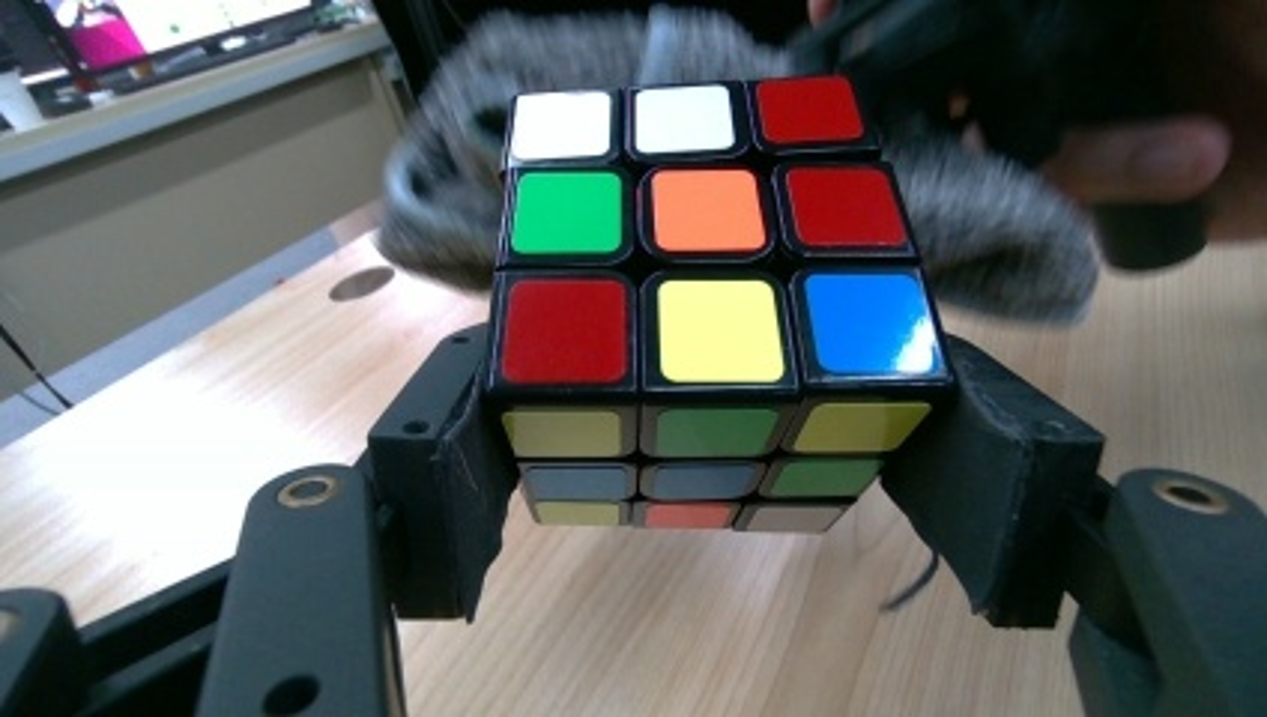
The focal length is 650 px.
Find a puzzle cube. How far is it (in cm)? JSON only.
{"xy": [718, 368], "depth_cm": 8.2}
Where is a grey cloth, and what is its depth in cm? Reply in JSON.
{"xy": [999, 231], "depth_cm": 14.5}
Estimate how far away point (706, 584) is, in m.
0.207
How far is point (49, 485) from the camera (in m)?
0.337
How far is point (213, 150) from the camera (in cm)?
144.5
